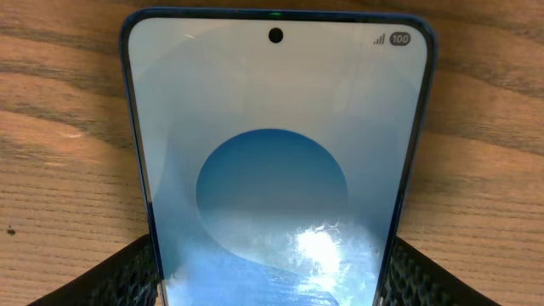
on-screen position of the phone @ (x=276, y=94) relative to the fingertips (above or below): Above.
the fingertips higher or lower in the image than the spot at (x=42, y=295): Higher.
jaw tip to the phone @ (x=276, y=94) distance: 5.6 centimeters.
